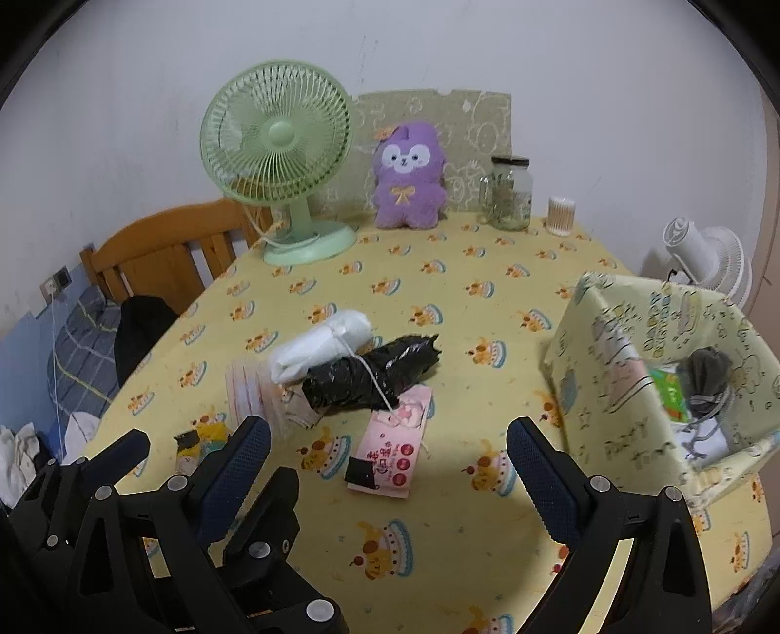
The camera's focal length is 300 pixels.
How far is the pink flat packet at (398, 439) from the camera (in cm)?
20.2
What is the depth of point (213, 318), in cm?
35.8
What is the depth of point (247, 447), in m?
0.09
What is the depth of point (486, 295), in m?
0.34
